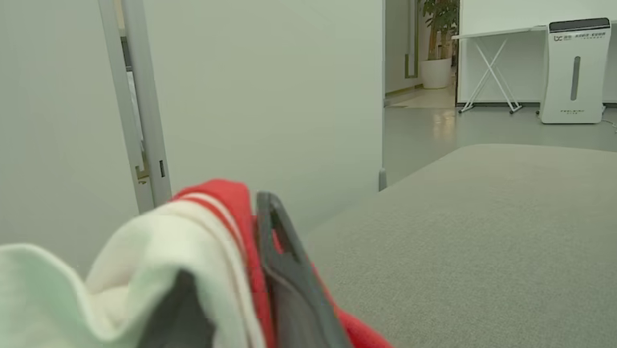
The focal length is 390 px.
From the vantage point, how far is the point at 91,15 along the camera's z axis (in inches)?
23.80

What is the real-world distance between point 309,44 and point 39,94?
707 mm

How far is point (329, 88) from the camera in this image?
46.41 inches

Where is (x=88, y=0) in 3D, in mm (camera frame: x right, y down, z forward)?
(-358, -289, 596)

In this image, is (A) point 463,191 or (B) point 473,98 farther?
(B) point 473,98

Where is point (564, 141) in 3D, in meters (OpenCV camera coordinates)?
(1.459, -0.188, 2.545)

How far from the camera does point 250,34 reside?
2.944 ft

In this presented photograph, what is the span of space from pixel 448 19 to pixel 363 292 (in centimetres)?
452.5

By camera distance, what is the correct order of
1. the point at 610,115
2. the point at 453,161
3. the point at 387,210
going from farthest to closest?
the point at 610,115, the point at 453,161, the point at 387,210

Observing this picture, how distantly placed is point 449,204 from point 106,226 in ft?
2.078

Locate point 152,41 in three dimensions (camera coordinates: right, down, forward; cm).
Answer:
(-28.8, -24.9, 69.8)

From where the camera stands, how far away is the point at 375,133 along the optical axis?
144.4 centimetres

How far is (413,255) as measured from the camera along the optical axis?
612mm

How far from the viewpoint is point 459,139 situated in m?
2.790

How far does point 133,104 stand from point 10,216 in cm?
28.7

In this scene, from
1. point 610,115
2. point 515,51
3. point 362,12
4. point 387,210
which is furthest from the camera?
point 515,51

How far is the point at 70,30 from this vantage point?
576 mm

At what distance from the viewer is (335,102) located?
1216mm

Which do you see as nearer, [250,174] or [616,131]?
[250,174]

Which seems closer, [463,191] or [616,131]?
[463,191]

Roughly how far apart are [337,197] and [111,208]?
77.1 cm

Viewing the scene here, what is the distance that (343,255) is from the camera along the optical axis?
2.041 feet

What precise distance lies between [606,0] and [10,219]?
3.492 meters
